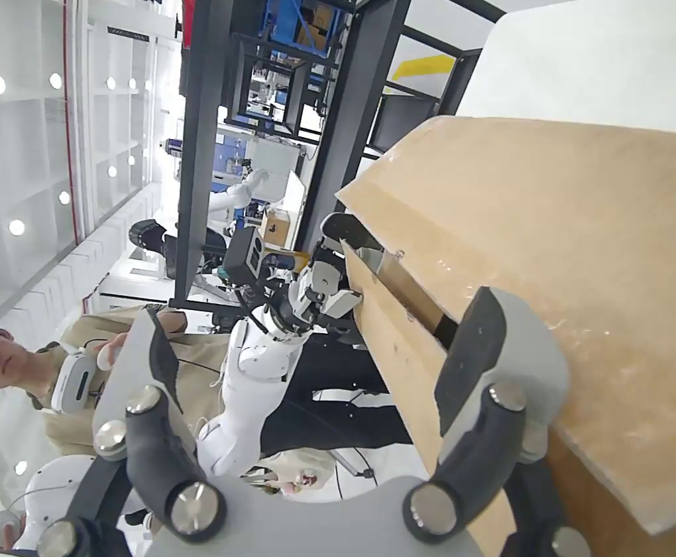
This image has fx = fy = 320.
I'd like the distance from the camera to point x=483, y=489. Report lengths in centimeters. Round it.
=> Its depth is about 6 centimeters.
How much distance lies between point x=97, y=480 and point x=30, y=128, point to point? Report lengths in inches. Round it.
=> Somewhere around 227 inches.
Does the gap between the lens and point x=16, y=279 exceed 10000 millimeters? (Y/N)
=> N
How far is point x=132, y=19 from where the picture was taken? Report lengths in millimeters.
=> About 3755 millimeters from the camera.
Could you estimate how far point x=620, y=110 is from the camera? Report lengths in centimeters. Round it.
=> Estimated at 29 centimeters.
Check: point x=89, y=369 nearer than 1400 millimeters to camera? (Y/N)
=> Y
